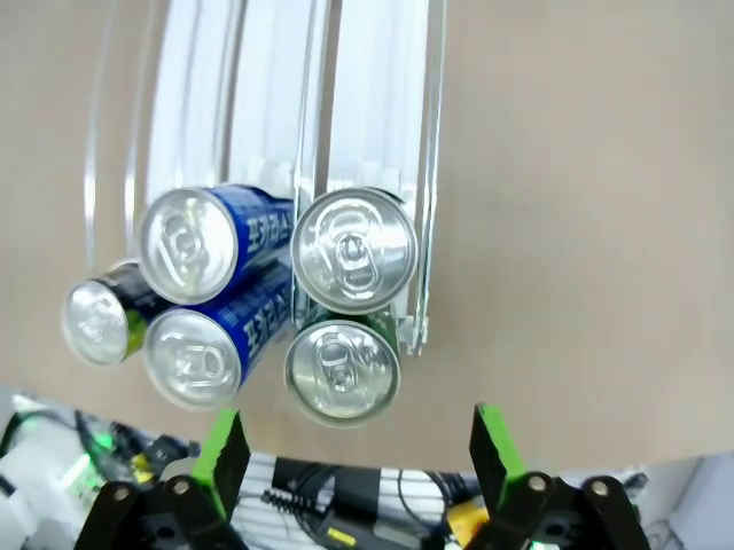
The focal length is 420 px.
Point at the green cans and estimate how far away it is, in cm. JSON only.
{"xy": [342, 371], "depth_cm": 17.6}
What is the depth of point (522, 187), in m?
0.293
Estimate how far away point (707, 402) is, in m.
0.321
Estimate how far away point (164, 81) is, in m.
0.283
